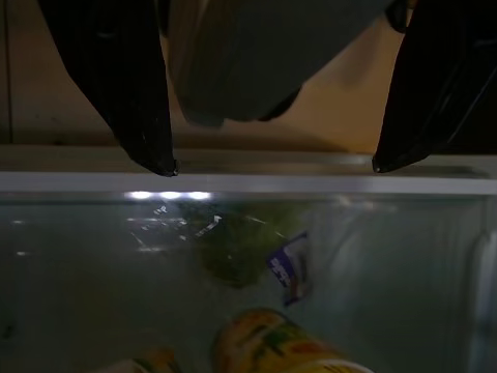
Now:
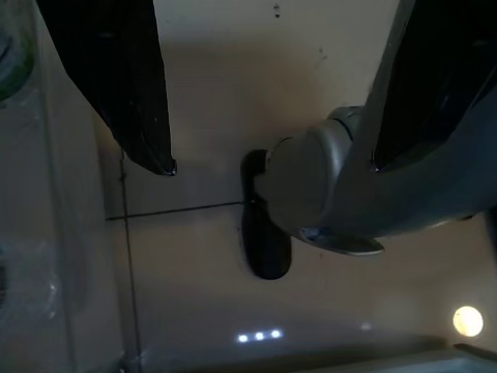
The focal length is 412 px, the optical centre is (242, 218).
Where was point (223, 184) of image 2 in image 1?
out of view
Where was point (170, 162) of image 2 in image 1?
on the gripper
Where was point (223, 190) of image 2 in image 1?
out of view
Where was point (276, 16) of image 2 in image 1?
out of view
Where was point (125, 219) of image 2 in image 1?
out of view
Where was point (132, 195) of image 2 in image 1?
out of view
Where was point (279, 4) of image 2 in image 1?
out of view
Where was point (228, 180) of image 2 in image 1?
out of view
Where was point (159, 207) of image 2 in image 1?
out of view
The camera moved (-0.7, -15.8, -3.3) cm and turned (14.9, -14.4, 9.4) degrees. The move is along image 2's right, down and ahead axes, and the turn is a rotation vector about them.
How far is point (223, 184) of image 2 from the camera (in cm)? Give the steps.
Same point in image 1: out of view, so can't triangulate
Estimated depth ≈ 61.7 cm
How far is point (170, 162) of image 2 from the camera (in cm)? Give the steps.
Same point in image 1: it moves with the camera, so can't triangulate
Estimated depth ≈ 11.3 cm
